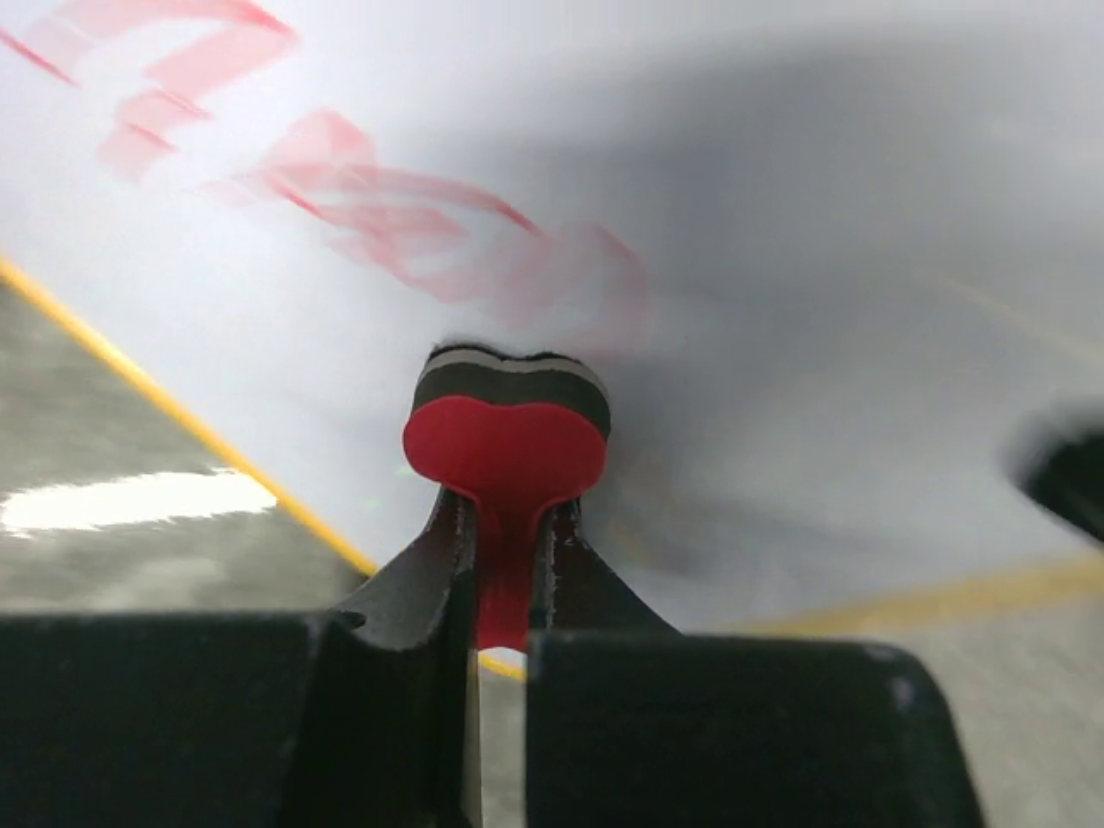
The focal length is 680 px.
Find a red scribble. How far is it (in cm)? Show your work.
Pixel: (401, 219)
Edges: (266, 154), (646, 319)
Size in the image = √((646 - 266)² + (319 - 154)²) = 414 px
True size ≈ 6.7 cm
Distance = focal length · true size / size in the image = 680 · 6.7 / 414 = 11.0 cm
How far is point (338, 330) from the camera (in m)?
0.13
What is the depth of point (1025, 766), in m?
0.34
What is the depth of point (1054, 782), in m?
0.35
